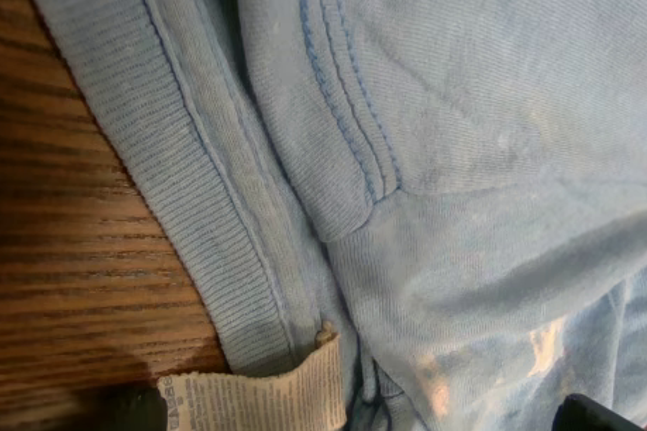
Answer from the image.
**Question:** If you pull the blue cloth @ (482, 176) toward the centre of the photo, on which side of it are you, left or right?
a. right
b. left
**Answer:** b.

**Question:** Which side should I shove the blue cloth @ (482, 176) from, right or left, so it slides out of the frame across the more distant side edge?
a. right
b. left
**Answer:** a.

